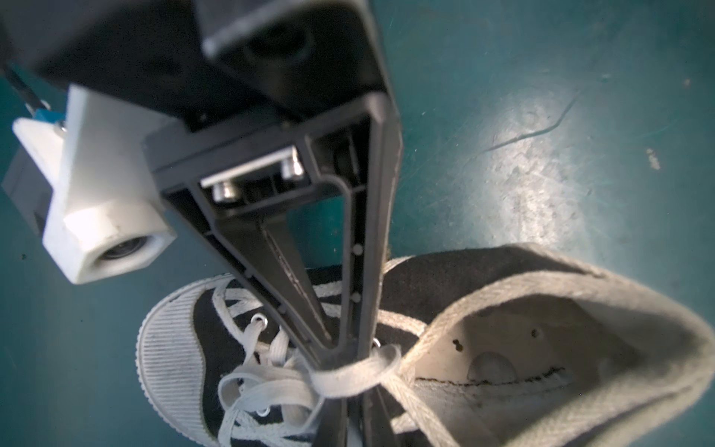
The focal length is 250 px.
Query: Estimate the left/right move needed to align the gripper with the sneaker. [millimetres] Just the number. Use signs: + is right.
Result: 93
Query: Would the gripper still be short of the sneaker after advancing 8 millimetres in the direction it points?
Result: yes
